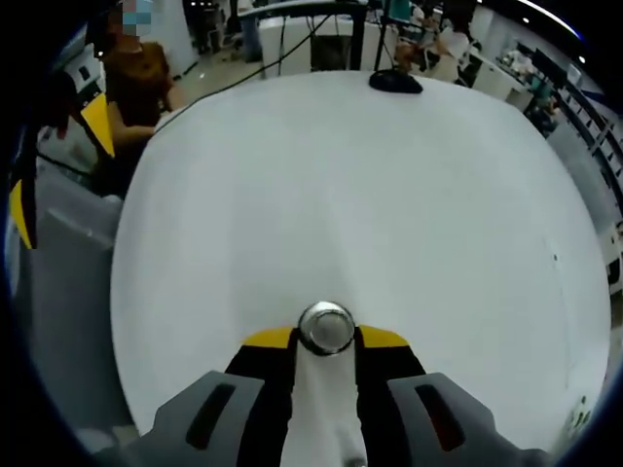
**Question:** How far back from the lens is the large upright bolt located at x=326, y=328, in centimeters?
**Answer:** Roughly 12.5 cm.

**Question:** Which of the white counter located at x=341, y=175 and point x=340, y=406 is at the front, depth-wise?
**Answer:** Point x=340, y=406 is nearer.

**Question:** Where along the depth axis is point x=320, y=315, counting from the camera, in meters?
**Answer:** Somewhere near 0.129 m.

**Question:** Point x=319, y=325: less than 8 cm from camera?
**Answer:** no

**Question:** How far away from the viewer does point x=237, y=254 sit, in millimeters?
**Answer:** That's 161 mm.

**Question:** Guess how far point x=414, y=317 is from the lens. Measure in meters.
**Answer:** 0.138 m or so.

